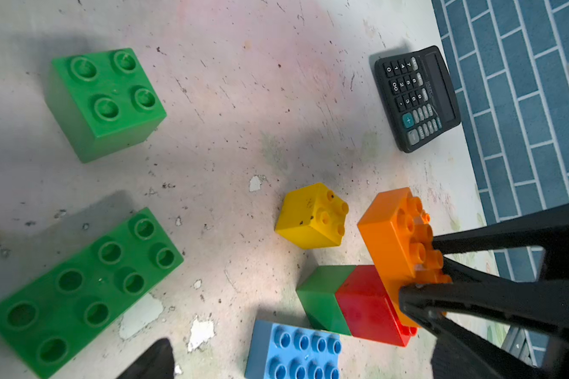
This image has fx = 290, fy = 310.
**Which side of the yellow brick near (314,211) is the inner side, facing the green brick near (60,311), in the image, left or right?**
Left

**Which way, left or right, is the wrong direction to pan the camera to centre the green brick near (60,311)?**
Right

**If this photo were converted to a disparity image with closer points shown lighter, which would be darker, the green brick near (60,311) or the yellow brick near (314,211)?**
The yellow brick

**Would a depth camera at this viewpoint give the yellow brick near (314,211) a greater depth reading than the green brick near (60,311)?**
Yes

